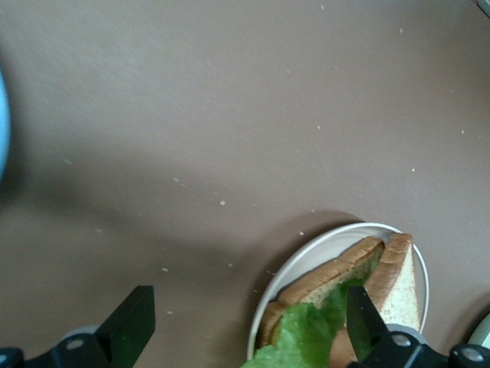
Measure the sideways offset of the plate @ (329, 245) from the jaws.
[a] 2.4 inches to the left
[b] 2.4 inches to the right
[b]
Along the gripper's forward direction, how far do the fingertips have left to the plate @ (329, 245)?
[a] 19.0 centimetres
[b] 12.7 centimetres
[b]
